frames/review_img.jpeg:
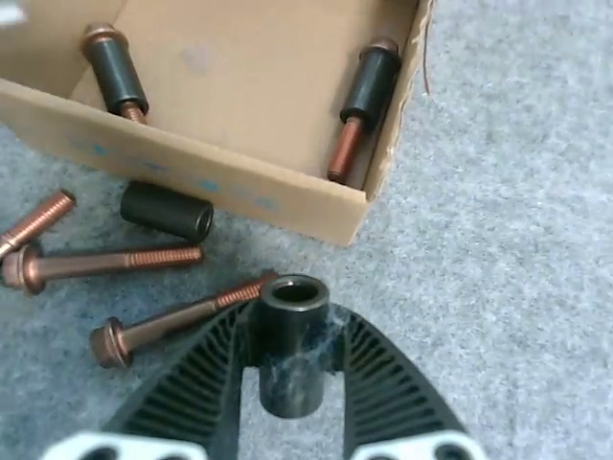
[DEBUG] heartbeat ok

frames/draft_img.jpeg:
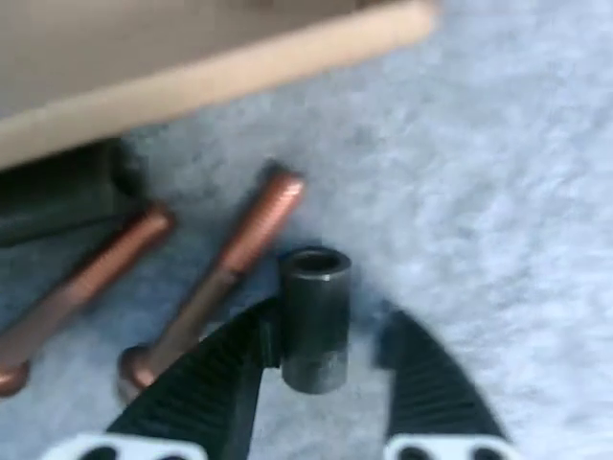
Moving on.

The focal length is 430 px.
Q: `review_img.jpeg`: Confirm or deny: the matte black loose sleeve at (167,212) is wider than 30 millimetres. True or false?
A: false
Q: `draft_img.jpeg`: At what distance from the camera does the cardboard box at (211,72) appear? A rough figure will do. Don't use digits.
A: forty-six millimetres
